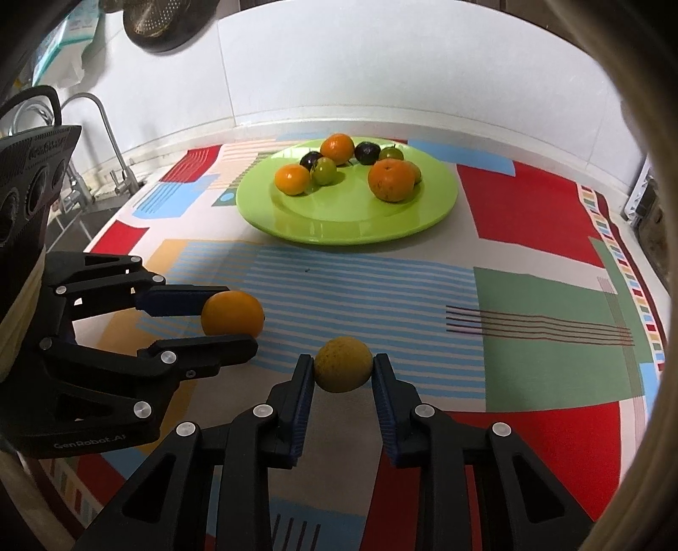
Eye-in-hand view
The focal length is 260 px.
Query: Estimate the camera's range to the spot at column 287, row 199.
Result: ~23.8 cm
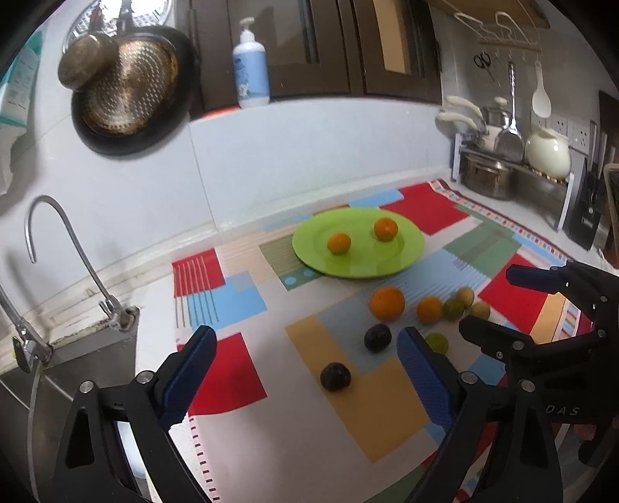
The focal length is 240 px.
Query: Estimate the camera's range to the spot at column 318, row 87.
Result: ~41.9 cm
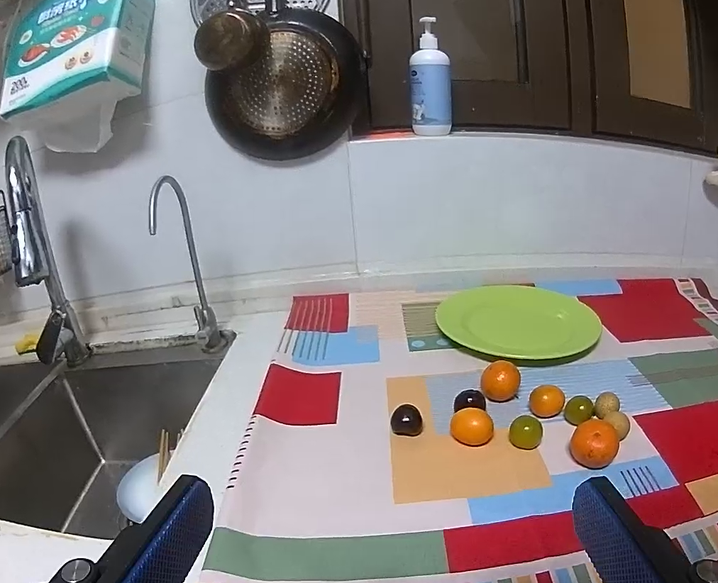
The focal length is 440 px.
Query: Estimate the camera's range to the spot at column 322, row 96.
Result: ~54.1 cm
